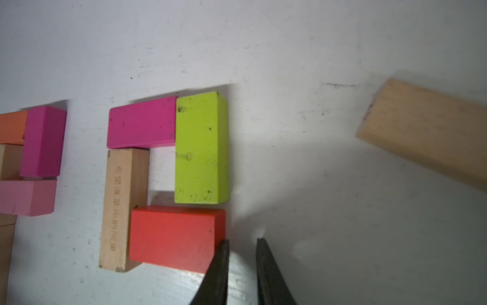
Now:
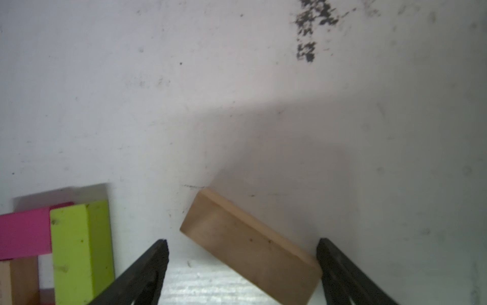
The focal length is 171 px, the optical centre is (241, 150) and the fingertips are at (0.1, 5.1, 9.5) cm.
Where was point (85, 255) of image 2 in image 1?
[212, 144]
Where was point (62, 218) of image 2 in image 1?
[189, 106]
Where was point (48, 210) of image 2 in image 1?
[175, 98]
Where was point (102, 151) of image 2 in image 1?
[226, 51]
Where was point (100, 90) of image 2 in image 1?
out of view
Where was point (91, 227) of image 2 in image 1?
[219, 117]
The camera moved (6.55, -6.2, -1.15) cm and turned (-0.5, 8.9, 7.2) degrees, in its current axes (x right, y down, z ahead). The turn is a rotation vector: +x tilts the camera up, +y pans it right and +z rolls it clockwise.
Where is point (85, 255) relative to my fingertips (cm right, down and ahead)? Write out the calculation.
Match in image 1: (212, 144)
Lens distortion: small
With the camera's turn undone = (212, 144) rotated by (0.5, -8.9, -7.2) degrees = (183, 148)
Shift in y = 148 - 255 = -107 px
Pixels from centre = 148 - 150 = -2 px
Depth = (focal length · move down - pixels from centre · move ahead) / shift = (171 · (-6.2) - (-2) · (-1.15)) / (-107) = (-1060.2 - 2.3) / (-107) = -1062.5 / (-107) = 9.9 cm
Right of the camera ≈ -9.1 cm
Down from the camera ≈ 5.7 cm
Offset = (right, down, depth) - fingertips = (-9.1, 5.7, 9.9) - (0.1, 5.1, 9.5) = (-9.2, 0.6, 0.4) cm
Is that point where the fingertips would close? no
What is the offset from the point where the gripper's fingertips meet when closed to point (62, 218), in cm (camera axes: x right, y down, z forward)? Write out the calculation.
Match in image 1: (189, 106)
Lens distortion: small
With the camera's turn undone = (189, 106) rotated by (0.5, -8.9, -7.2) degrees = (152, 111)
Shift in y = 111 - 218 = -107 px
Pixels from centre = 111 - 150 = -39 px
Depth = (focal length · move down - pixels from centre · move ahead) / shift = (171 · (-6.2) - (-39) · (-1.15)) / (-107) = (-1060.2 - 44.85) / (-107) = -1105.05 / (-107) = 10.3 cm
Right of the camera ≈ -10.9 cm
Down from the camera ≈ 3.8 cm
Offset = (right, down, depth) - fingertips = (-10.9, 3.8, 10.3) - (0.1, 5.1, 9.5) = (-11.0, -1.3, 0.8) cm
Is that point where the fingertips would close? no
